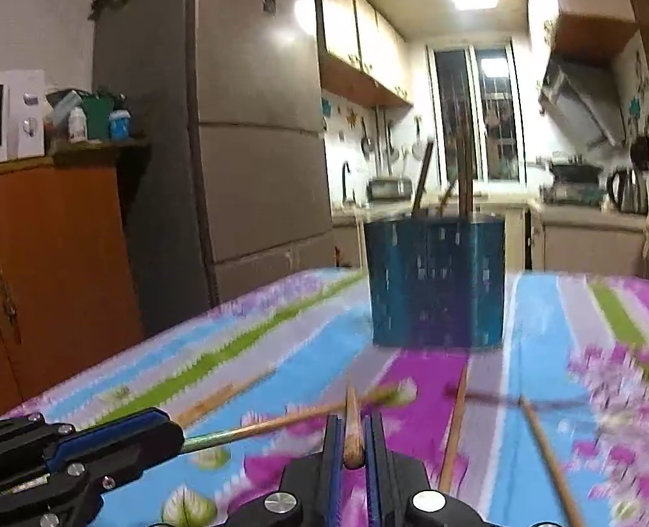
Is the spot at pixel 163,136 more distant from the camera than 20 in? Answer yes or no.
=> yes
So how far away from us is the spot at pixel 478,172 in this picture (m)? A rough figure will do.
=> Around 3.31 m.
